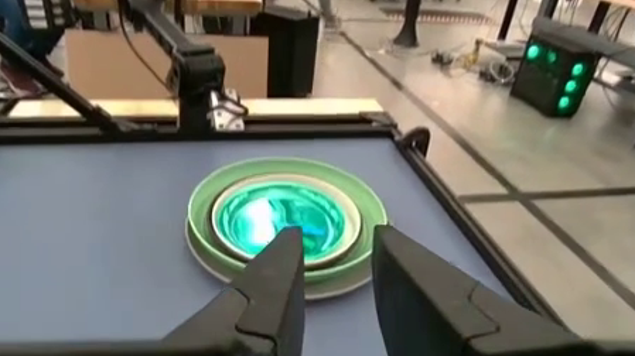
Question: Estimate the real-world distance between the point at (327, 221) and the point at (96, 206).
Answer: 31.4 cm

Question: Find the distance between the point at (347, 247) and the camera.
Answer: 52.7 cm

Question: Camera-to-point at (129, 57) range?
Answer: 174.9 cm

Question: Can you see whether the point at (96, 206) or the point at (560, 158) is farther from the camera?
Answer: The point at (560, 158)

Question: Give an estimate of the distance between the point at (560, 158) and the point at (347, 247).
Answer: 267.6 cm

